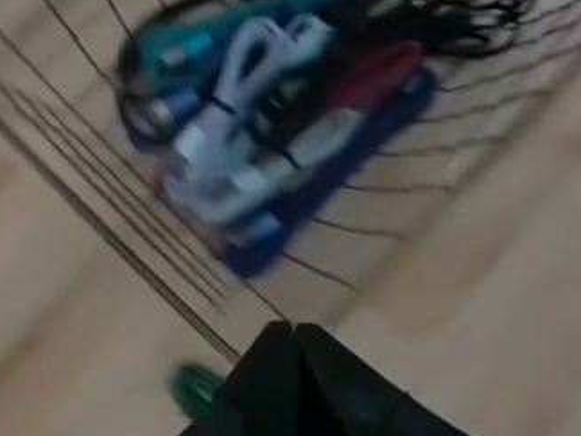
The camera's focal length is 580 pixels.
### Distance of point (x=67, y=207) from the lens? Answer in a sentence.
Relative to the camera, point (x=67, y=207) sits at a depth of 346 mm.

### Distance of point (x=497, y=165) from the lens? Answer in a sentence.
Relative to the camera, point (x=497, y=165) sits at a depth of 375 mm.

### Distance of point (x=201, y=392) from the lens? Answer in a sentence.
Relative to the camera, point (x=201, y=392) sits at a depth of 341 mm.

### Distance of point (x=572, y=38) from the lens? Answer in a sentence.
Relative to the camera, point (x=572, y=38) sits at a depth of 389 mm.

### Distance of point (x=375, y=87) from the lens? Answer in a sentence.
Relative to the camera, point (x=375, y=87) sits at a depth of 350 mm.

